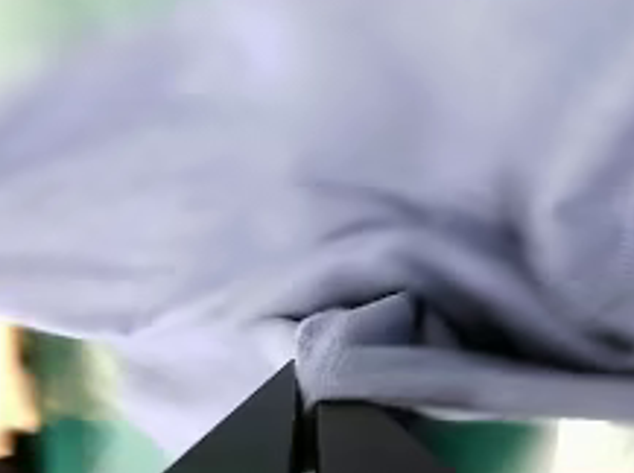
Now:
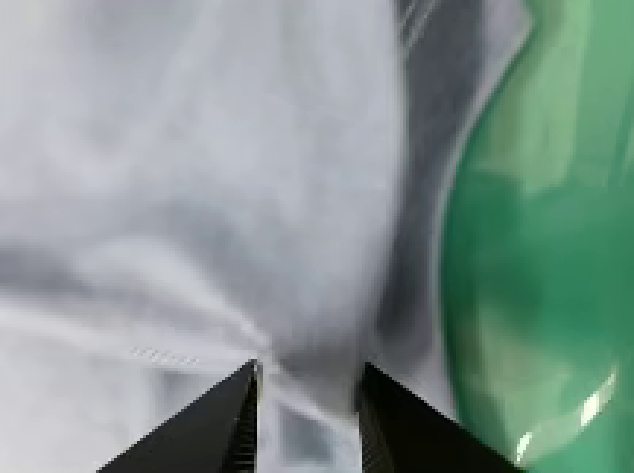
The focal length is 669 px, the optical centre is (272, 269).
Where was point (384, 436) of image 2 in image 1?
on the gripper
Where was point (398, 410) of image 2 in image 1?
on the gripper
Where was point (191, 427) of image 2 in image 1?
on the gripper
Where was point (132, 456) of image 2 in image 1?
on the gripper
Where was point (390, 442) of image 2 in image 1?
on the gripper
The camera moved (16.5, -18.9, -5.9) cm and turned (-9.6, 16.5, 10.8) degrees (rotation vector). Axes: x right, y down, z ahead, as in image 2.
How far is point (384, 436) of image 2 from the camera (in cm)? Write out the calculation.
In image 1: it moves with the camera, so can't triangulate
Depth: about 14.9 cm
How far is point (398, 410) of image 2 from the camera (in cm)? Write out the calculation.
In image 1: it moves with the camera, so can't triangulate
Depth: about 15.6 cm
